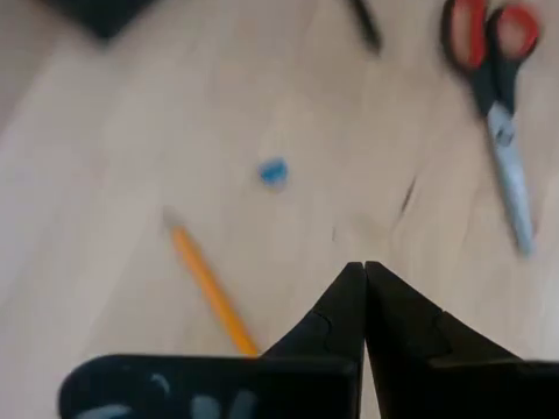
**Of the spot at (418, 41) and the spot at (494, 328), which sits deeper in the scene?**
spot at (418, 41)

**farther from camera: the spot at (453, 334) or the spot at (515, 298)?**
spot at (515, 298)

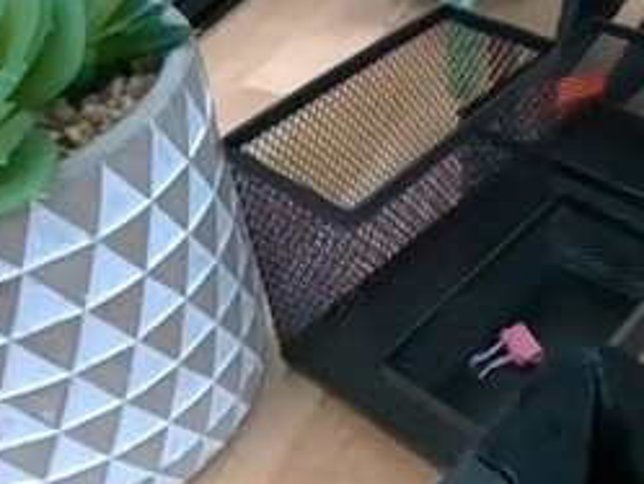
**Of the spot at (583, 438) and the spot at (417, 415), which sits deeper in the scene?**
spot at (417, 415)

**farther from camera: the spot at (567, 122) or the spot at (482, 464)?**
spot at (567, 122)

